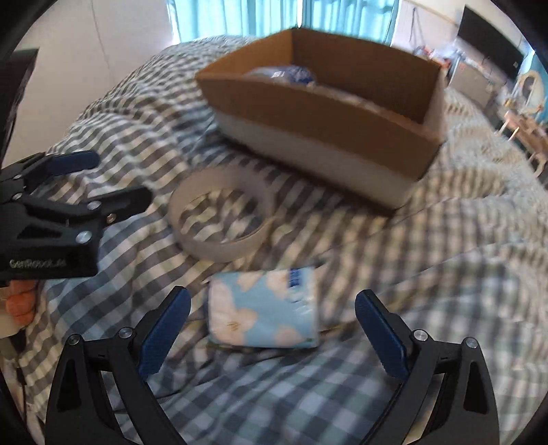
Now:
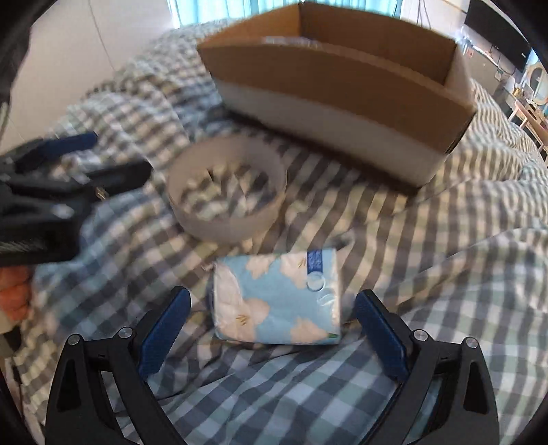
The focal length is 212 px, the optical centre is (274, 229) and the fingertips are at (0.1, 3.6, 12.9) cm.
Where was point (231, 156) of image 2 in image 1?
[225, 183]
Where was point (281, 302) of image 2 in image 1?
[267, 311]
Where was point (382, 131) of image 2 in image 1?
[359, 162]
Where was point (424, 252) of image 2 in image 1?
[395, 269]
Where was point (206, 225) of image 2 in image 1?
[203, 245]
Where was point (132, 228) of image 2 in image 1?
[137, 245]
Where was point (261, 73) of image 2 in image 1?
[253, 108]
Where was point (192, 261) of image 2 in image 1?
[190, 276]
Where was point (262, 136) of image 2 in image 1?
[254, 163]
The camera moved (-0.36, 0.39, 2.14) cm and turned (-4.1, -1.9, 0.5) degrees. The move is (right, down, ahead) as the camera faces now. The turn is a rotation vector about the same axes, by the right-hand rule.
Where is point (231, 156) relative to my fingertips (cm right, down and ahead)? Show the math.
Same point in image 1: (225, 183)
Lens distortion: too large to triangulate
Depth by eye ≈ 16.8 cm
Right of the camera ≈ -3.6 cm
Down from the camera ≈ -6.2 cm
From the fingertips = (right, down, depth) − fingertips = (-3.6, -6.2, 16.8) − (0.1, 3.6, 12.9) = (-3.7, -9.8, 3.9) cm
Between the fingers? no
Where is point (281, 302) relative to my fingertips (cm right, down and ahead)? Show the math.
Same point in image 1: (267, 311)
Lens distortion: small
Without the rotation = (267, 311) rotated by (4.1, 1.9, -0.5) degrees = (275, 294)
Disparity in y = 294 − 302 = -8 px, too small to triangulate
Depth by eye ≈ 10.6 cm
Right of the camera ≈ 0.4 cm
Down from the camera ≈ 3.8 cm
From the fingertips = (right, down, depth) − fingertips = (0.4, 3.8, 10.6) − (0.1, 3.6, 12.9) = (0.3, 0.2, -2.3) cm
Between the fingers? yes
